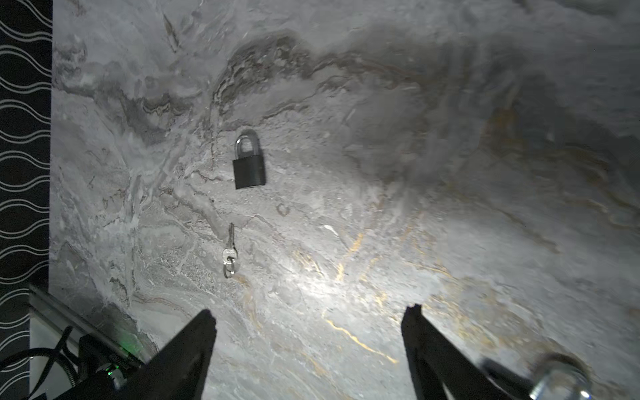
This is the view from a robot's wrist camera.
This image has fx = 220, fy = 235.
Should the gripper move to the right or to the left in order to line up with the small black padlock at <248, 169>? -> Left
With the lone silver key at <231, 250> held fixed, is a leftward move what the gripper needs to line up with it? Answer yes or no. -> Yes
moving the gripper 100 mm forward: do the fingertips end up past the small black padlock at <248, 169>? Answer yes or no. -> No
